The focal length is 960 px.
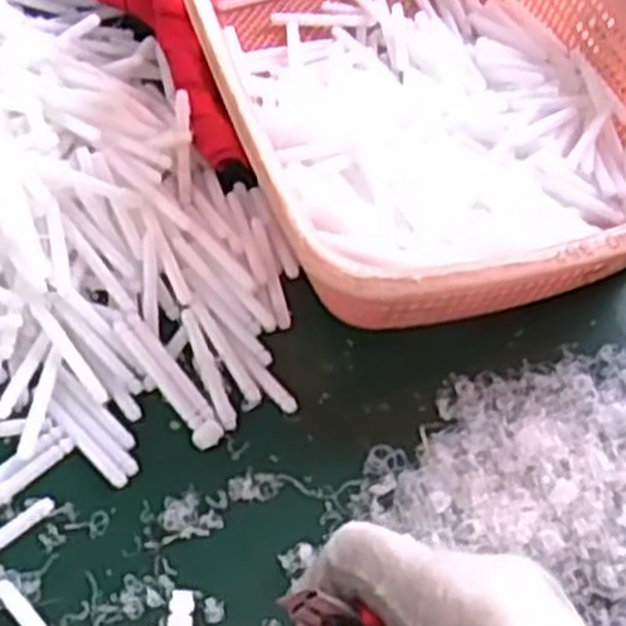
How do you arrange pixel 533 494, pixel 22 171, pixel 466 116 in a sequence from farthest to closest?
pixel 466 116
pixel 22 171
pixel 533 494

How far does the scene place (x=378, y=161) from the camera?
44.5 centimetres

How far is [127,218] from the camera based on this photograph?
441 millimetres

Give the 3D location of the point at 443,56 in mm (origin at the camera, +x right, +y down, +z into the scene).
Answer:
(70, -136, 507)

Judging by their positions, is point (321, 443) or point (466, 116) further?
point (466, 116)

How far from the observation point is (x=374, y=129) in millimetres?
460

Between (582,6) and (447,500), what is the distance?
284 mm

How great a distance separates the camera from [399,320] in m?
0.425

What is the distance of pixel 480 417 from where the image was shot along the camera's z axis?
16.09 inches

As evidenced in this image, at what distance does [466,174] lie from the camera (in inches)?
17.53

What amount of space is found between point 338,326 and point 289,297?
2.6 centimetres

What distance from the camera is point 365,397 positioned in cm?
42.2

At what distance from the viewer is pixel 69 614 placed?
0.358 meters

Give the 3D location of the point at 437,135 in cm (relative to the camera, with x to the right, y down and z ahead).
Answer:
(6.0, -8.6, 46.1)

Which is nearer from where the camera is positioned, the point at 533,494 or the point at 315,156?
the point at 533,494

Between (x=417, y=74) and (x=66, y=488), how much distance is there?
0.887 ft

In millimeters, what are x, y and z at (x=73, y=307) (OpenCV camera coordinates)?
(-103, -2, 416)

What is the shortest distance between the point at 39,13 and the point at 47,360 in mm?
232

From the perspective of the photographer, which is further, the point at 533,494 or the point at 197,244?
the point at 197,244

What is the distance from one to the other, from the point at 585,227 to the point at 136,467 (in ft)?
0.743

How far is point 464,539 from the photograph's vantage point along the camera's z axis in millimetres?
369

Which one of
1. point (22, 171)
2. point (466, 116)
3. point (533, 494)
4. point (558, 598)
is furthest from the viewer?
point (466, 116)
